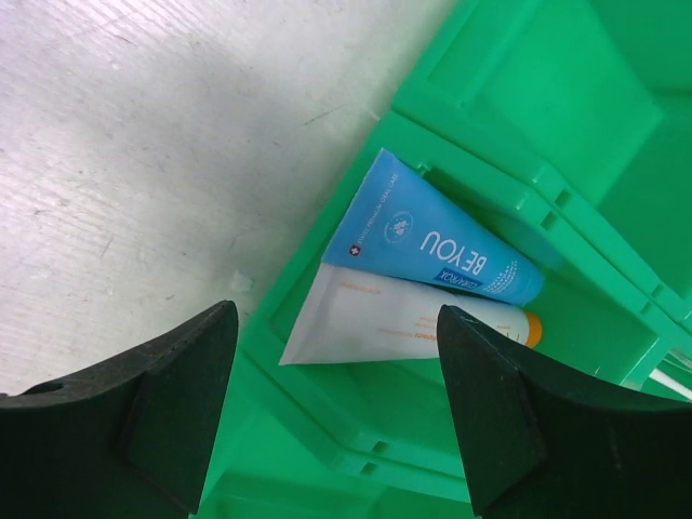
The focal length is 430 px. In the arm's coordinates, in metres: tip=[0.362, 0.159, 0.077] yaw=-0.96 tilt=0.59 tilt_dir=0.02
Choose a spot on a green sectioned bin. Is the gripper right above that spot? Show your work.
Green sectioned bin: at (566, 92)
Where the gripper would land: (303, 267)
Error right in the image ≈ 0.161 m
Error up in the image ≈ 0.072 m
Image right, in the arm's axes = (cos(yaw), sin(yaw)) = (cos(-0.96), sin(-0.96)) = (0.574, -0.819)
Image up, in the arm's axes = (-sin(yaw), cos(yaw)) = (0.819, 0.574)
Move = error right × image right + error up × image up = 0.161 × (0.574, -0.819) + 0.072 × (0.819, 0.574) = (0.151, -0.091) m
Goal = tip + move = (0.362, 0.159) + (0.151, -0.091) = (0.513, 0.068) m
Distance to move = √(0.151² + (-0.091)²) = 0.176 m
Lined up (within 0.02 m)? 0.176 ≥ 0.02, so no
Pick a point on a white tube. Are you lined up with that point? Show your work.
White tube: at (359, 316)
Where the gripper would land: (303, 267)
Error right in the image ≈ 0.019 m
Error up in the image ≈ -0.018 m
Image right, in the arm's axes = (cos(yaw), sin(yaw)) = (cos(-0.96), sin(-0.96)) = (0.574, -0.819)
Image up, in the arm's axes = (-sin(yaw), cos(yaw)) = (0.819, 0.574)
Move = error right × image right + error up × image up = 0.019 × (0.574, -0.819) + (-0.018) × (0.819, 0.574) = (-0.004, -0.026) m
Goal = tip + move = (0.362, 0.159) + (-0.004, -0.026) = (0.358, 0.133) m
Distance to move = √((-0.004)² + (-0.026)²) = 0.026 m
Lined up (within 0.02 m)? 0.026 ≥ 0.02, so no
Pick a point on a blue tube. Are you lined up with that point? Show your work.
Blue tube: at (400, 229)
Where the gripper would land: (303, 267)
Error right in the image ≈ 0.035 m
Error up in the image ≈ 0.020 m
Image right, in the arm's axes = (cos(yaw), sin(yaw)) = (cos(-0.96), sin(-0.96)) = (0.574, -0.819)
Image up, in the arm's axes = (-sin(yaw), cos(yaw)) = (0.819, 0.574)
Move = error right × image right + error up × image up = 0.035 × (0.574, -0.819) + 0.020 × (0.819, 0.574) = (0.036, -0.017) m
Goal = tip + move = (0.362, 0.159) + (0.036, -0.017) = (0.398, 0.142) m
Distance to move = √(0.036² + (-0.017)²) = 0.040 m
Lined up (within 0.02 m)? 0.040 ≥ 0.02, so no
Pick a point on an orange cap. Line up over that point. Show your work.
Orange cap: at (534, 323)
Where the gripper would land: (303, 267)
Error right in the image ≈ 0.145 m
Error up in the image ≈ -0.060 m
Image right, in the arm's axes = (cos(yaw), sin(yaw)) = (cos(-0.96), sin(-0.96)) = (0.574, -0.819)
Image up, in the arm's axes = (-sin(yaw), cos(yaw)) = (0.819, 0.574)
Move = error right × image right + error up × image up = 0.145 × (0.574, -0.819) + (-0.060) × (0.819, 0.574) = (0.034, -0.153) m
Goal = tip + move = (0.362, 0.159) + (0.034, -0.153) = (0.396, 0.006) m
Distance to move = √(0.034² + (-0.153)²) = 0.157 m
Already lined up (within 0.02 m)? 0.157 ≥ 0.02, so no
